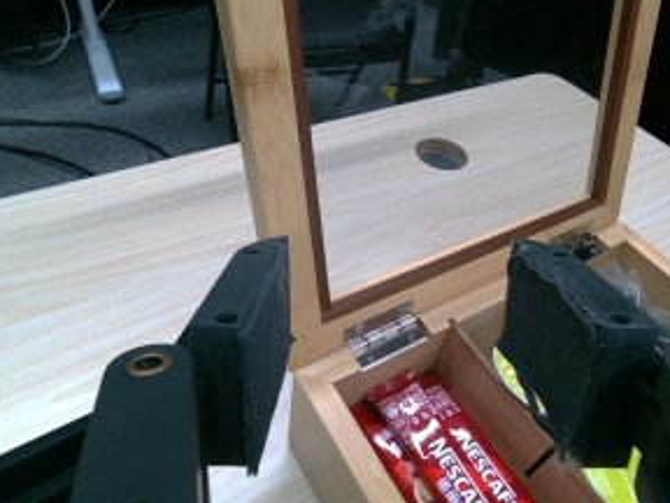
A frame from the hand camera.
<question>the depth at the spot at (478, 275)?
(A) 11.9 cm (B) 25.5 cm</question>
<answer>B</answer>
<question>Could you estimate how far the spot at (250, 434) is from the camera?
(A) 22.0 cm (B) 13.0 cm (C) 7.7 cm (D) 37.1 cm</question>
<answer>C</answer>
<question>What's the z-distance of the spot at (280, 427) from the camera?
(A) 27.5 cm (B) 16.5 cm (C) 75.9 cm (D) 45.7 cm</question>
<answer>A</answer>
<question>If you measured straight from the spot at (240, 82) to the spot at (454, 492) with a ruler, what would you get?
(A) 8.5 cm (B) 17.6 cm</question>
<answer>B</answer>
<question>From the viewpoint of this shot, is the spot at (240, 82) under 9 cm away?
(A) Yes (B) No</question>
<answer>B</answer>
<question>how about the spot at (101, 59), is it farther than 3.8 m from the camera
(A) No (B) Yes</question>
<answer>A</answer>
